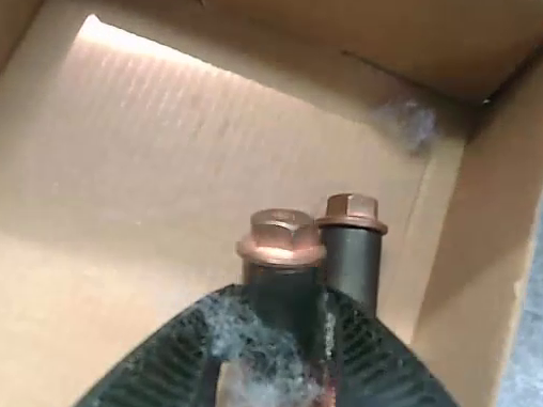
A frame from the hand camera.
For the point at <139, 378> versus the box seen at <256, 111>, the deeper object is the box seen at <256, 111>.
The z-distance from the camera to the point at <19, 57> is 6 inches.
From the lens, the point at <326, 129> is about 6 inches away.
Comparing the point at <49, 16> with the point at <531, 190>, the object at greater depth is the point at <49, 16>.
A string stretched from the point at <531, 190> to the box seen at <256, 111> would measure 3 inches.
